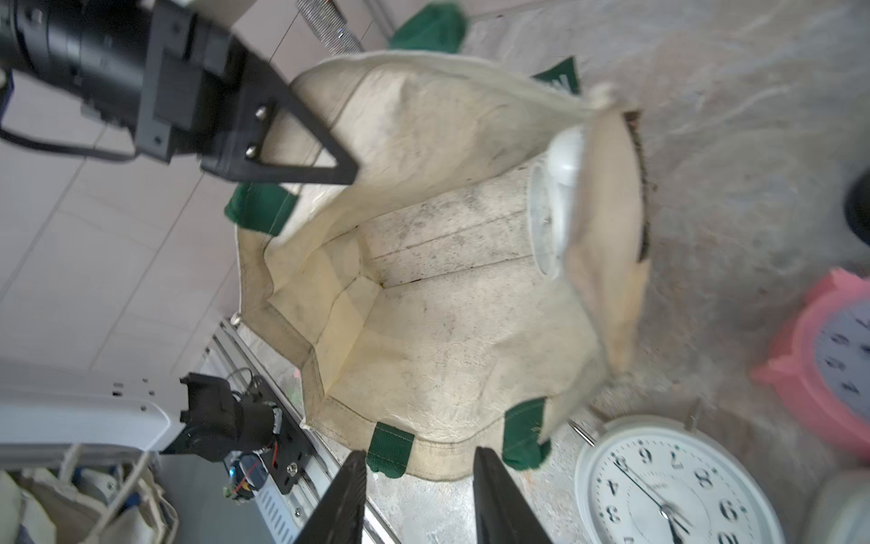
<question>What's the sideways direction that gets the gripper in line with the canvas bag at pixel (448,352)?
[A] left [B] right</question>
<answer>B</answer>
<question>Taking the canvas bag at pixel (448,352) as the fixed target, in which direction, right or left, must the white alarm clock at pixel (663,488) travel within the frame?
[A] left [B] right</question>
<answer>A</answer>
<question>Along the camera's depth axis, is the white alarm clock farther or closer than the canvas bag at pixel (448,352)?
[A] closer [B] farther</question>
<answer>A</answer>
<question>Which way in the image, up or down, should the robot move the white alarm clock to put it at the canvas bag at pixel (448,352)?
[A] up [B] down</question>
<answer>A</answer>
